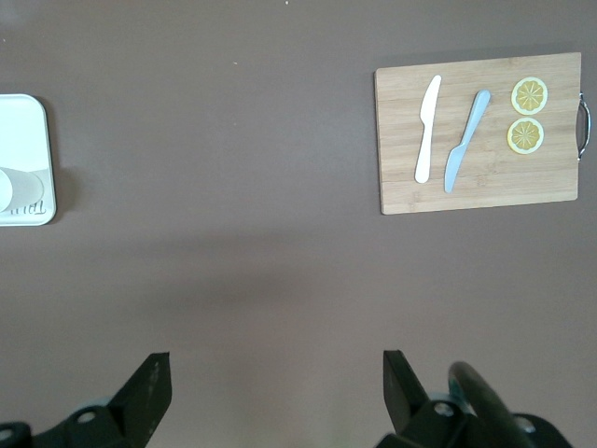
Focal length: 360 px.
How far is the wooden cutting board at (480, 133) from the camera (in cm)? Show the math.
True span ≈ 32.9 cm
Endpoints: (377, 141), (576, 126)
Apparent span = √((576 - 377)² + (141 - 126)²) = 200 px
Depth = focal length · true span / apparent span = 360 · 32.9 / 200 = 59.2 cm
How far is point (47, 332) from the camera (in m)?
0.657
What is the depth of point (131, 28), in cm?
59.0
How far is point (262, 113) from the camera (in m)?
0.606
